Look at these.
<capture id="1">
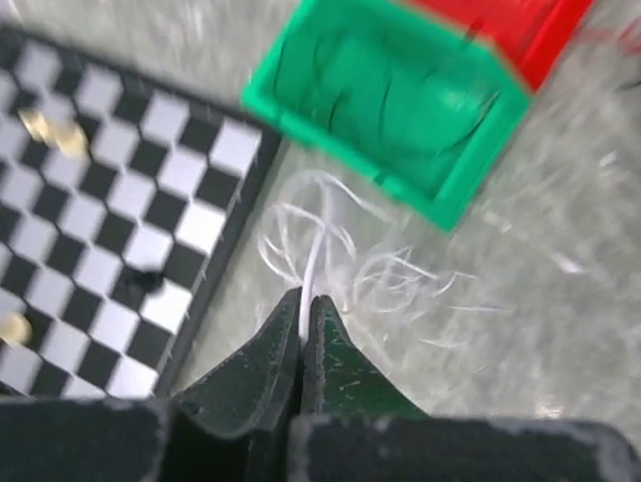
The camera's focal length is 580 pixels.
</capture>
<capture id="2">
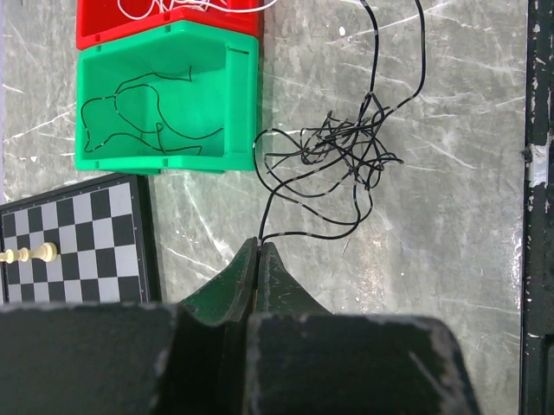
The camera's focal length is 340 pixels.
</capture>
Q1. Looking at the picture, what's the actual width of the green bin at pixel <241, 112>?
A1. 12.1 centimetres

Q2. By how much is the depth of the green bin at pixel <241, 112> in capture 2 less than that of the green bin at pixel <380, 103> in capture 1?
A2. 17.9 centimetres

